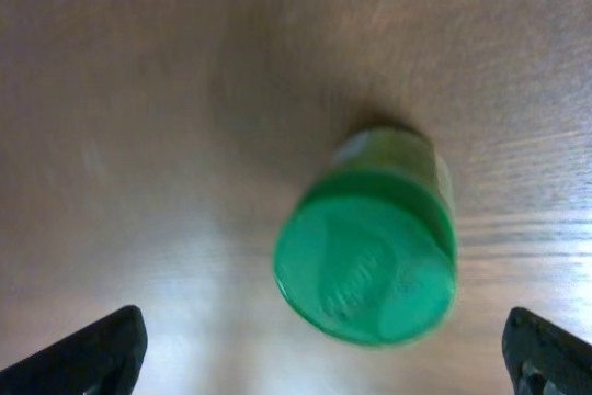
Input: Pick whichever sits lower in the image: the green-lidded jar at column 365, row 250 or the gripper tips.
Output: the gripper tips
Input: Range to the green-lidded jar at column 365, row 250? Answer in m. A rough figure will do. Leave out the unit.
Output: 0.12
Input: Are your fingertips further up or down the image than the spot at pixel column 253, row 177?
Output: down
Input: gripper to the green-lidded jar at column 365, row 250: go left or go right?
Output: right
